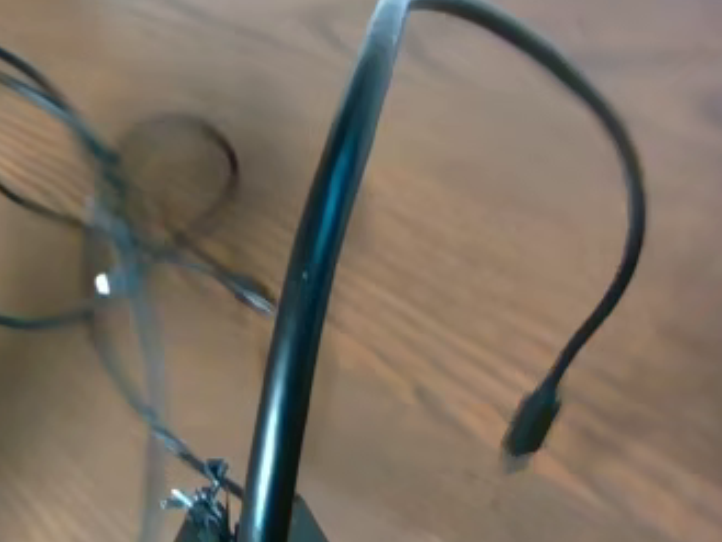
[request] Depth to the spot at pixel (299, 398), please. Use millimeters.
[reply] Approximately 81 millimeters.
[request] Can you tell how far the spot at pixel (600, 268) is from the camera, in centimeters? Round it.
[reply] Approximately 41 centimeters.
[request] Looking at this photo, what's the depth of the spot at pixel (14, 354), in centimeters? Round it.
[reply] Approximately 45 centimeters.
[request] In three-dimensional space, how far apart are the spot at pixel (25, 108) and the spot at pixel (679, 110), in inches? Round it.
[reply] Approximately 20 inches.
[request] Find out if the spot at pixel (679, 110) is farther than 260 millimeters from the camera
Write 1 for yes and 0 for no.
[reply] 1
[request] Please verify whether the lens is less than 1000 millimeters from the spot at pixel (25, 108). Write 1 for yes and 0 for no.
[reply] 1
